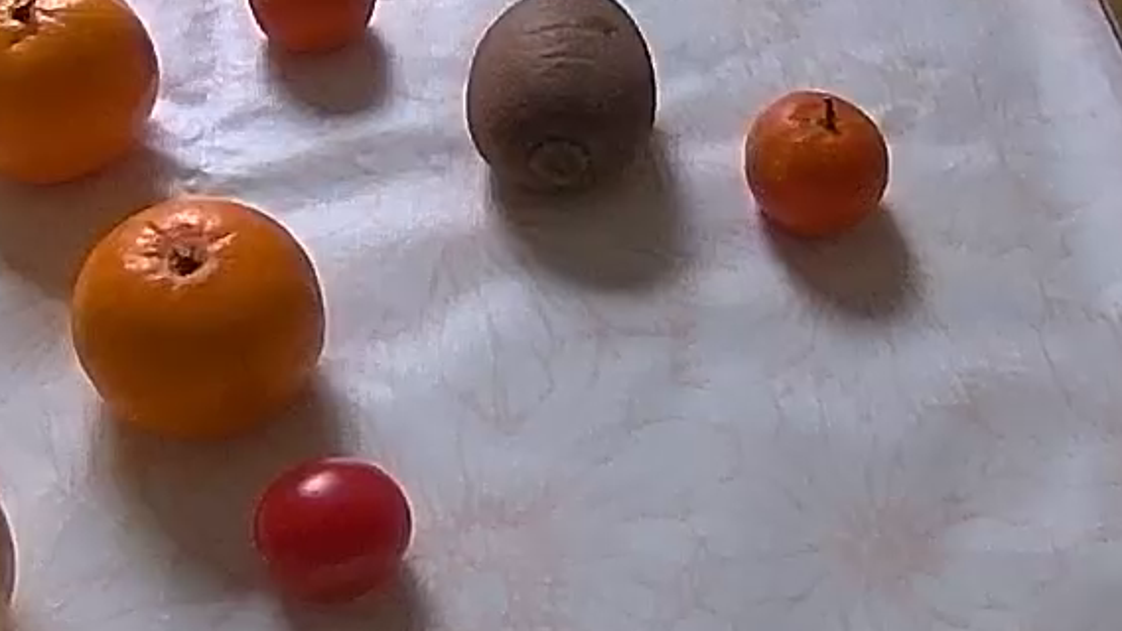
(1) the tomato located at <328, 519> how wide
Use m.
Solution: I'd put it at 0.034 meters.
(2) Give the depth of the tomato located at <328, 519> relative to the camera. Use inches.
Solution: That's 12.2 inches.
